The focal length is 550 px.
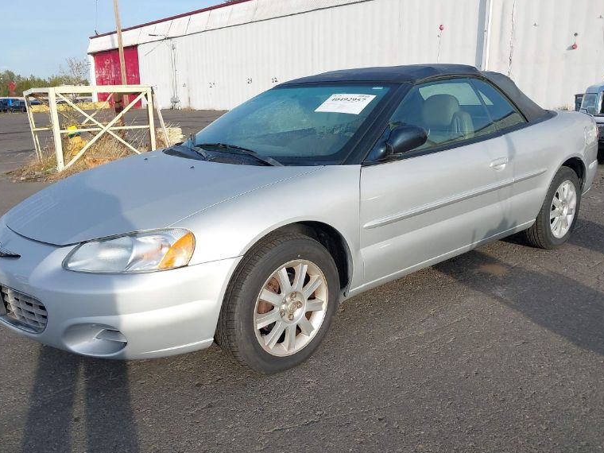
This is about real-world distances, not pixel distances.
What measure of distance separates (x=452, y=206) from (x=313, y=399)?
160 centimetres

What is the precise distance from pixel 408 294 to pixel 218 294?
170 cm

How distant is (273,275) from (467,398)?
1.07 metres

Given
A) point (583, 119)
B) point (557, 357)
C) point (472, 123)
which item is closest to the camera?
point (557, 357)

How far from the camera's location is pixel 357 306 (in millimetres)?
3642

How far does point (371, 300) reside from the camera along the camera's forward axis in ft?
12.3

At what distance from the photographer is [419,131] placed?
316 cm

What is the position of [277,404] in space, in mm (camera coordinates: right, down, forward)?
(-113, 825, 2558)

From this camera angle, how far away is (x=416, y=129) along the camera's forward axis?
10.4 ft

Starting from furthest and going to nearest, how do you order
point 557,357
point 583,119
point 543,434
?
point 583,119 → point 557,357 → point 543,434

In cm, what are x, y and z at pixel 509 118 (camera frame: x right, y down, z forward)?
(154, -80, 413)

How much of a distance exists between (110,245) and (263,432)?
3.52 feet

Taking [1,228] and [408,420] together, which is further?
[1,228]

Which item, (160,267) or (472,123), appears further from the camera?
(472,123)

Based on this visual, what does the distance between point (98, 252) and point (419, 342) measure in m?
1.78

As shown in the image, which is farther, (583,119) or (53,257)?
(583,119)

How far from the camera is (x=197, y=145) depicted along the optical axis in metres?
3.79

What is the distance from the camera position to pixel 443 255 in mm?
3621

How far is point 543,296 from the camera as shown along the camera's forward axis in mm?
3716

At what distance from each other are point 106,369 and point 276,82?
26.4m

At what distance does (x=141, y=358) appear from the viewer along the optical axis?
2.53 metres

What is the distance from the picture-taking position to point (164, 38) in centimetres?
3536

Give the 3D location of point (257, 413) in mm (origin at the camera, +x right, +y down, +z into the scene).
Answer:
(-200, 846, 2488)
